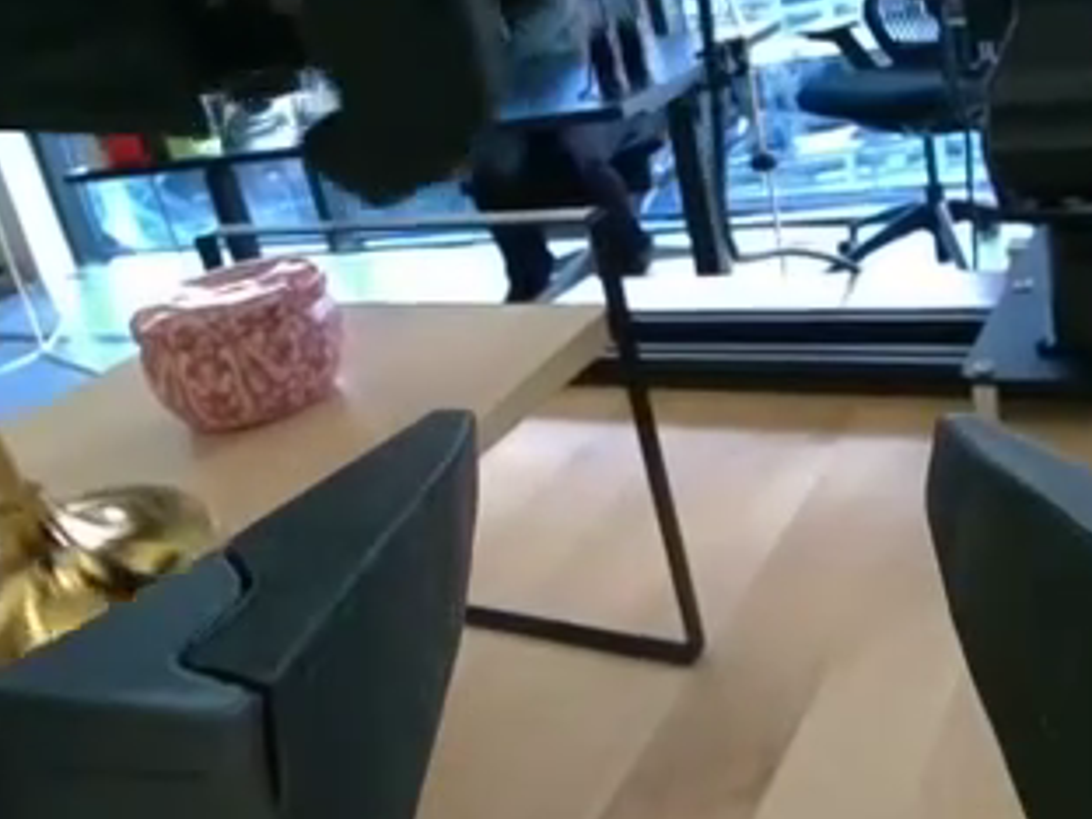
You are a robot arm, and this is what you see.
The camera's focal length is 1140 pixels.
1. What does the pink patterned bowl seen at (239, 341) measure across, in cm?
Approx. 6.1 centimeters
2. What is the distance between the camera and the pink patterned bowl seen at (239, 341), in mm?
Approx. 346 millimeters
